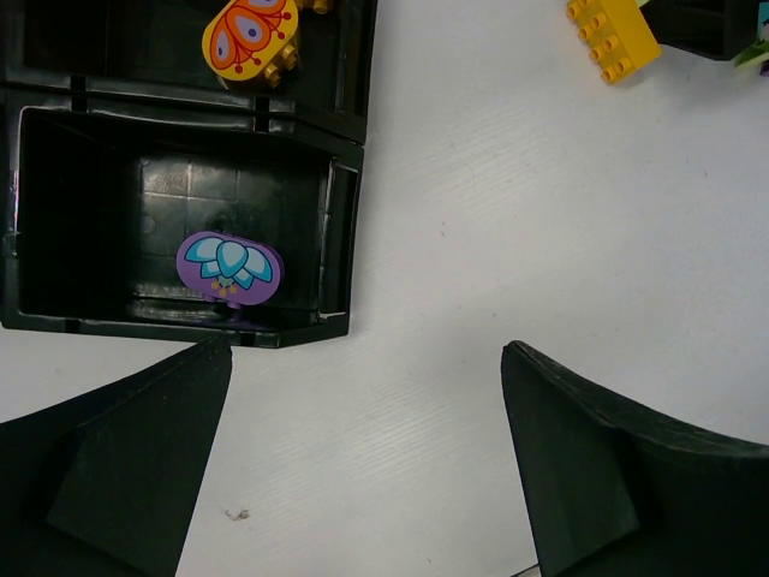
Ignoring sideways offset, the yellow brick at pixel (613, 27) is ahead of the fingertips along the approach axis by twenty-three centimetres.
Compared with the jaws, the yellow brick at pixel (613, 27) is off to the right.
